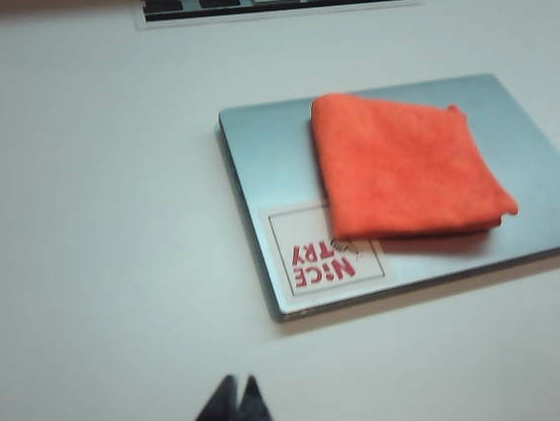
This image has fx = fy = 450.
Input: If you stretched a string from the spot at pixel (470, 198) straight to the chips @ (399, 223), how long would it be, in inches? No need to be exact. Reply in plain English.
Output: I'd need a view that shows the chips, and this one doesn't.
Input: How much distance lies between the bare white counter @ (87, 221) and the spot at pixel (290, 387), point to point, in inches? No need to be exact. Reply in plain English.
Output: Estimated: 9 in.
Input: At which pixel can you see the closed laptop, and how far away, in inches?
Output: (544, 187), 17 in
Input: how far is it the spot at pixel (514, 103) to the spot at pixel (165, 209)
[inches] No need to be exact. Reply in plain English.
Output: 15 in
Input: 40 in — is the spot at pixel (345, 220) closer than that to the camera?
Output: yes
Input: Find the orange rag. Give the pixel, then the depth in inches.
Output: (405, 166), 16 in
